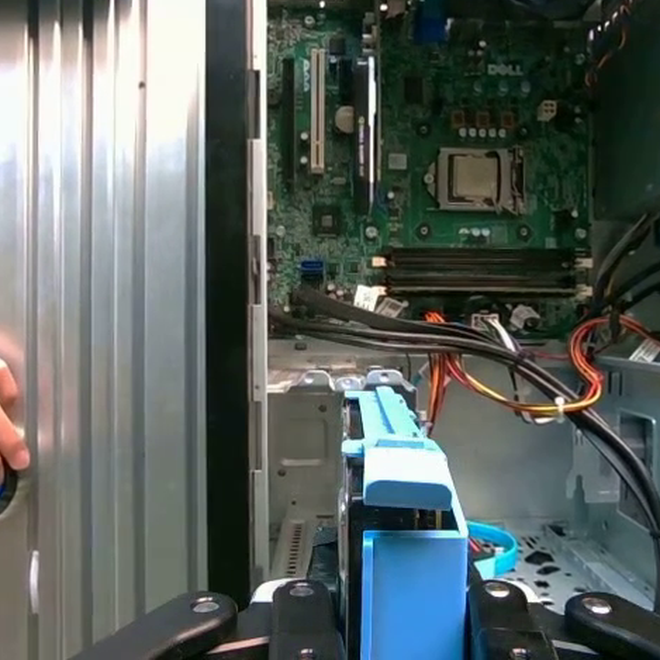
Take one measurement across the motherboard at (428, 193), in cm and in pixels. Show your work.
Physical size ≈ 20.9 cm
Edges: (427, 309), (430, 19)
Size in pixels = √((430 − 427)² + (309 − 19)²) = 290 px
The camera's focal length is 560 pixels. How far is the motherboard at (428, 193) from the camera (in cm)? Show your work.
Depth = focal length × physical size / size in pixels = 560 × 20.9 / 290 = 40.4 cm
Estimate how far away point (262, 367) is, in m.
0.256
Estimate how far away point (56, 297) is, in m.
0.415
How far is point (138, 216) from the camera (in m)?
0.417
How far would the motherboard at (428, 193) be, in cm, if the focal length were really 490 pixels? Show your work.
Depth = focal length × physical size / size in pixels = 490 × 20.9 / 290 = 35.3 cm
